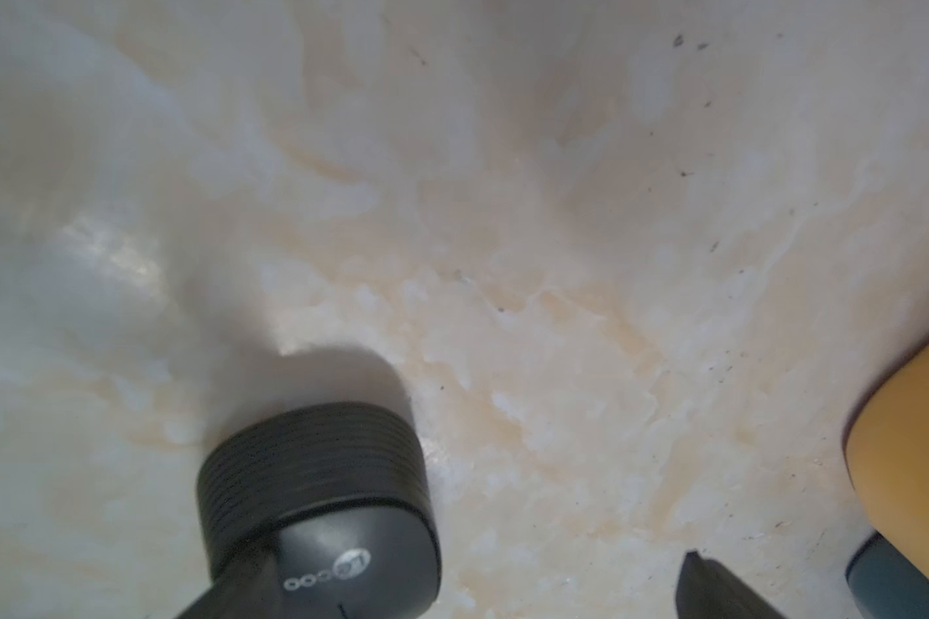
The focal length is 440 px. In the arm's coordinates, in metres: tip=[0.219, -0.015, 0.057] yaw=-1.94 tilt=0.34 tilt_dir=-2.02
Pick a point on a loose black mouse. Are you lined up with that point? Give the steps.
Loose black mouse: at (339, 521)
Where the gripper would land: (424, 460)
Offset right in the image ≈ -0.024 m
Offset up in the image ≈ 0.002 m
Image right, in the arm's axes = (cos(yaw), sin(yaw)) = (cos(-1.94), sin(-1.94)) = (-0.361, -0.933)
Image up, in the arm's axes = (-sin(yaw), cos(yaw)) = (0.933, -0.361)
Move = offset right × image right + offset up × image up = -0.024 × (-0.361, -0.933) + 0.002 × (0.933, -0.361) = (0.011, 0.022) m
Goal = tip + move = (0.219, -0.015) + (0.011, 0.022) = (0.230, 0.007) m
Distance to move = √(0.011² + 0.022²) = 0.025 m
Lined up (within 0.02 m)? 0.025 ≥ 0.02, so no
